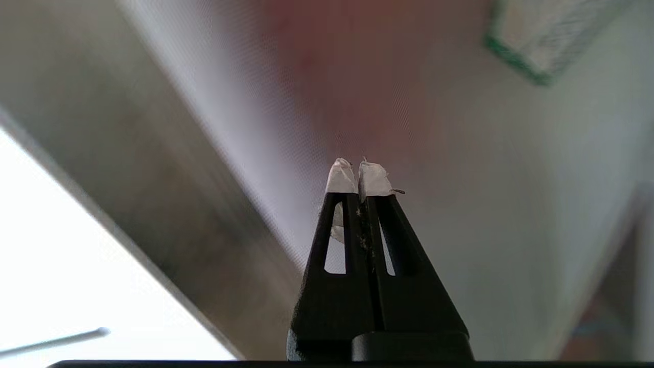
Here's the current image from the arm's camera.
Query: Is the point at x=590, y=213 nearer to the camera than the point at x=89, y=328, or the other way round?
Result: The point at x=590, y=213.
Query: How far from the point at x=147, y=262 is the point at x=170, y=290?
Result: Looks like 141 millimeters.
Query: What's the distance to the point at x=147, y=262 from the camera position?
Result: Somewhere near 1070 millimeters.
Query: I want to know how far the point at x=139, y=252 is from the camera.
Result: 1045 millimeters from the camera.
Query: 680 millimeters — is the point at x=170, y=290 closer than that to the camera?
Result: No.
